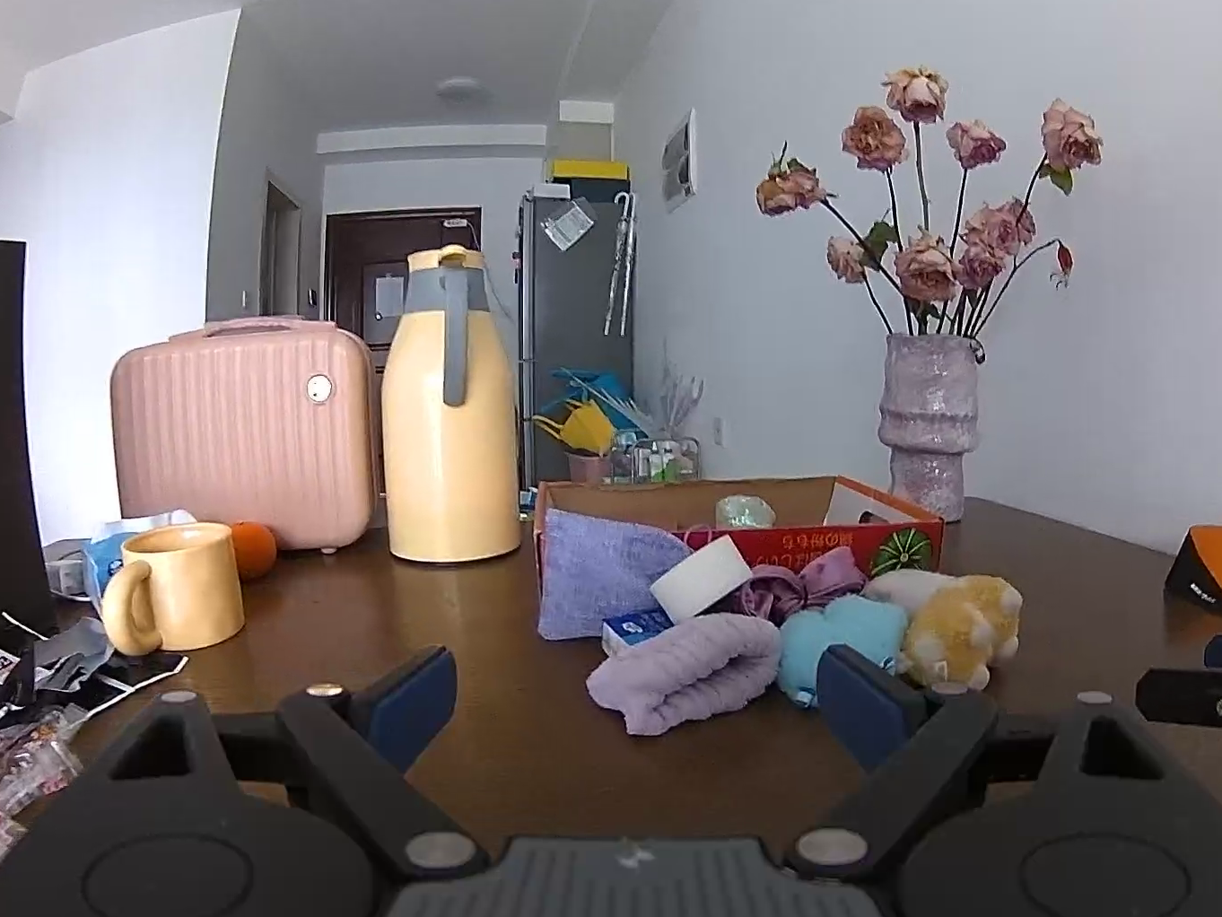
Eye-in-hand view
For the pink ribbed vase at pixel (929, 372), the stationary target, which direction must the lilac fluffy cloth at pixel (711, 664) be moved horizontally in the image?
Right.
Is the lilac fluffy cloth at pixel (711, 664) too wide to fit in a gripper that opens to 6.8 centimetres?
No.
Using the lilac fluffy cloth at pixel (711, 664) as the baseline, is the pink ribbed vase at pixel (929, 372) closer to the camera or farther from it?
Farther.
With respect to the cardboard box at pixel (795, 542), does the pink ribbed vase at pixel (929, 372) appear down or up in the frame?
Up.
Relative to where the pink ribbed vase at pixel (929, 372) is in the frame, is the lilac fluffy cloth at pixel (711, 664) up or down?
Down.
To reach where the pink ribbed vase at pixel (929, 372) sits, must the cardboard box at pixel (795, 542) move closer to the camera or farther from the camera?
Farther.
